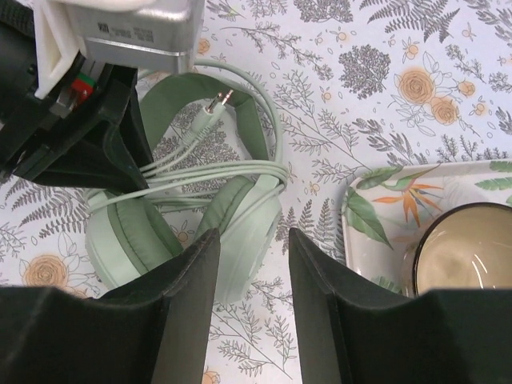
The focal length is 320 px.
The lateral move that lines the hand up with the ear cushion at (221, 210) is 2.4 cm to the left.
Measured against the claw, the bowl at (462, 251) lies right.
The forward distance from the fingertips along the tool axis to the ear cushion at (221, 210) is 5.4 cm.
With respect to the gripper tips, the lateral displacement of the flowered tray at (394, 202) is 14.2 cm to the right.
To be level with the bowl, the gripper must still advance 7.2 cm.
